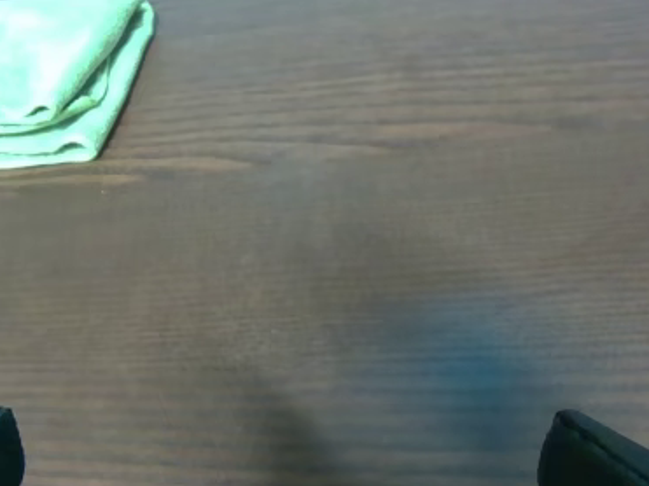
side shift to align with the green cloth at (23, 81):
Left by 157 mm
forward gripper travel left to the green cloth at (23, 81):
289 mm
